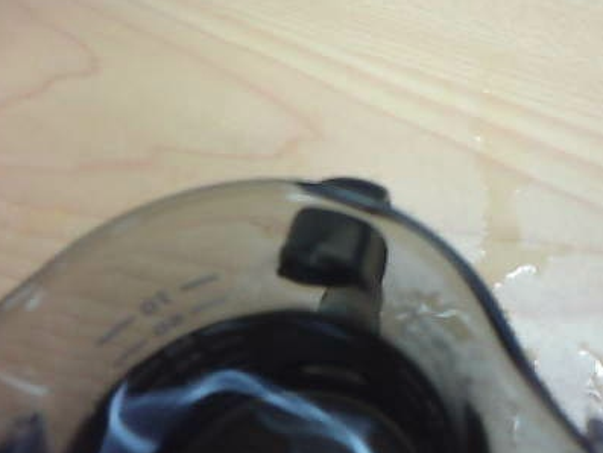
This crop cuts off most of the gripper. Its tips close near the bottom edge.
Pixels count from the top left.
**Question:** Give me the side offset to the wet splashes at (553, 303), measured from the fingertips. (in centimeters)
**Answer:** right by 4.4

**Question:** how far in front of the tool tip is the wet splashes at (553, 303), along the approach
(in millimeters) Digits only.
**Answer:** 45

